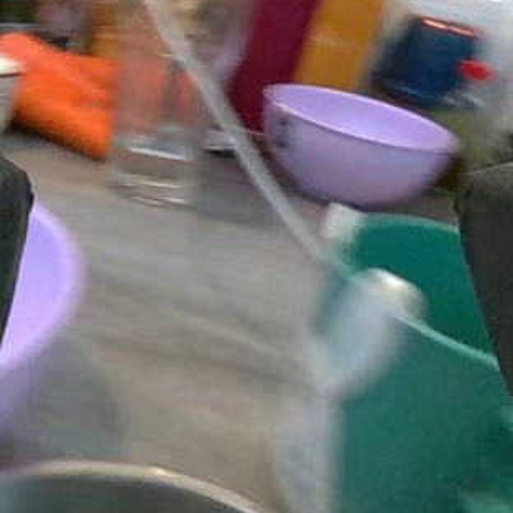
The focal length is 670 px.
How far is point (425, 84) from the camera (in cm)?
57.1
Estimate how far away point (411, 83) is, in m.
0.58
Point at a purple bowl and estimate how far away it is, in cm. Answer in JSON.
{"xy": [359, 152], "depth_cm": 45.3}
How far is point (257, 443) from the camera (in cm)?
24.0
